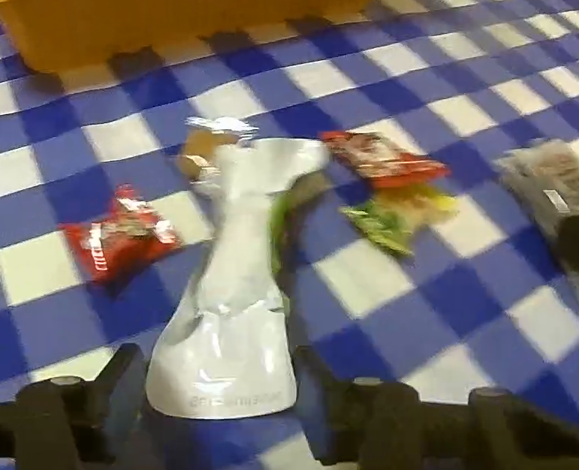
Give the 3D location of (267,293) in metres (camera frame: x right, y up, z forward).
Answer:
(-0.006, -0.017, 0.166)

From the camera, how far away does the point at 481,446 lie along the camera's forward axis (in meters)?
0.082

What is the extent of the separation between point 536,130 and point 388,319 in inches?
6.37

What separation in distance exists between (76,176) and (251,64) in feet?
0.384

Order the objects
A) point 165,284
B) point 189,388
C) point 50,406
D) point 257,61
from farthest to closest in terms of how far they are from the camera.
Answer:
1. point 257,61
2. point 165,284
3. point 189,388
4. point 50,406

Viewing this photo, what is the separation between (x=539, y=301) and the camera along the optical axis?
213 millimetres

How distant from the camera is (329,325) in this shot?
7.77 inches

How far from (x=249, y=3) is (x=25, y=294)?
202 mm

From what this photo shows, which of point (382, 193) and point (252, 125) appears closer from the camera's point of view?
point (382, 193)

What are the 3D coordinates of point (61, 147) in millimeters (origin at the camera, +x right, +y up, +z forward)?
(-102, 40, 237)

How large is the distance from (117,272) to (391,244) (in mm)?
102

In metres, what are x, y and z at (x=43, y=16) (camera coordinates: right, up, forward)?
(-0.114, 0.104, 0.233)

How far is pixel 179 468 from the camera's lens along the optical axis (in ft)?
0.509

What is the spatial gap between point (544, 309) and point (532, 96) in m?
0.157

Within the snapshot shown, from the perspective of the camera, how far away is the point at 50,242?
20.3 cm

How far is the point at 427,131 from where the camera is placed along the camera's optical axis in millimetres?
273

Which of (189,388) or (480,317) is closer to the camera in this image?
(189,388)

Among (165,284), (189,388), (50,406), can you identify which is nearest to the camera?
(50,406)

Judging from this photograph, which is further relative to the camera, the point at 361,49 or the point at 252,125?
the point at 361,49

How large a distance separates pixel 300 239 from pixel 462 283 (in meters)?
0.067

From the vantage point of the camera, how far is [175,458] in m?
0.157

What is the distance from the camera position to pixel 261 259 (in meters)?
0.176

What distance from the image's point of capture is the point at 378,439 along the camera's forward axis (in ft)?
0.269
